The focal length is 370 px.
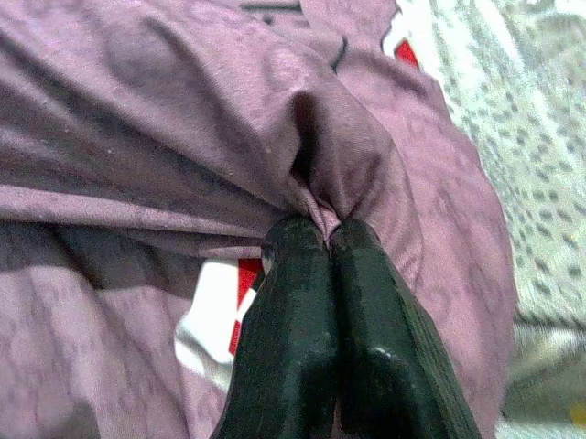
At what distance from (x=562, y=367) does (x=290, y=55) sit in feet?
0.597

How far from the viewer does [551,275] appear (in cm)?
18.4

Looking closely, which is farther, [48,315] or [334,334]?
[48,315]

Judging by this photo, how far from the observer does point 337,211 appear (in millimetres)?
101

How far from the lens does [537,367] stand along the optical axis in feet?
0.553

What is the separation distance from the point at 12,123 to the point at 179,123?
0.165ft

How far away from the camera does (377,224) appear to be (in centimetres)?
10.8

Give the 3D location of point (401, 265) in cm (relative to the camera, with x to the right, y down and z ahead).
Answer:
(3.3, 1.5, 11.3)

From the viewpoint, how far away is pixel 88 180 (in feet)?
0.367

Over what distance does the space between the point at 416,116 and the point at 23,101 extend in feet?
0.532

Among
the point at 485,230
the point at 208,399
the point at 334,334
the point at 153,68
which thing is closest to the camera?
the point at 334,334

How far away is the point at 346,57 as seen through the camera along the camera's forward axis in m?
0.191

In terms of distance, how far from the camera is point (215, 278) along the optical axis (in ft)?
0.385

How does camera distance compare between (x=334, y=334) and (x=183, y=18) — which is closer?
(x=334, y=334)

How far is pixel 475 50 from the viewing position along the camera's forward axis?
0.319 m

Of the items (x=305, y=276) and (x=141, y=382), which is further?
(x=141, y=382)

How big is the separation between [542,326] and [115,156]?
0.607 feet

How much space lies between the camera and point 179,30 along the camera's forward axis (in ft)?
0.283

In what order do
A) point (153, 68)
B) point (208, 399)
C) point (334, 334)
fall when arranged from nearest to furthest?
point (334, 334)
point (153, 68)
point (208, 399)

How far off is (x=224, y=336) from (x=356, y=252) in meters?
0.054

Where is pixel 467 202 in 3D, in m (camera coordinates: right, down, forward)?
(0.070, -0.006, 0.150)

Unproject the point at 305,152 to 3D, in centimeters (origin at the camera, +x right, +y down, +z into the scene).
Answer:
(0.3, -1.6, 9.4)

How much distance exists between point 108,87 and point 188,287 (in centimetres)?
6.5
